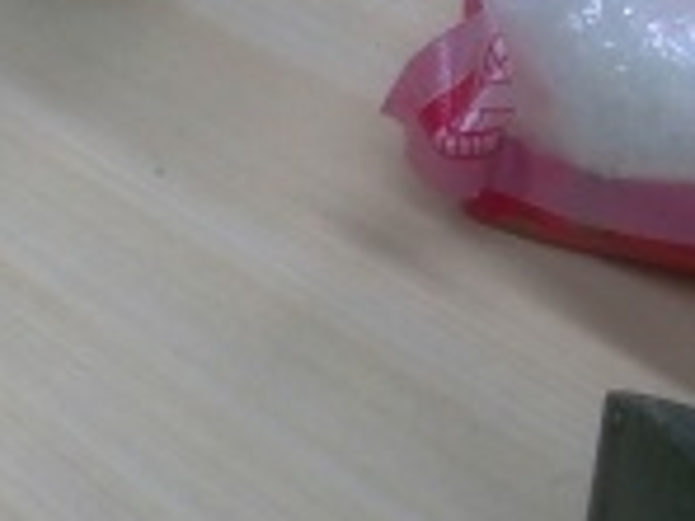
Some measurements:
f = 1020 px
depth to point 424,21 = 24.7 cm
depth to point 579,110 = 18.1 cm
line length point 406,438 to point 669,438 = 8.3 cm
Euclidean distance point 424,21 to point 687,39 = 8.3 cm
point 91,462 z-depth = 15.9 cm
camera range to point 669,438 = 9.1 cm
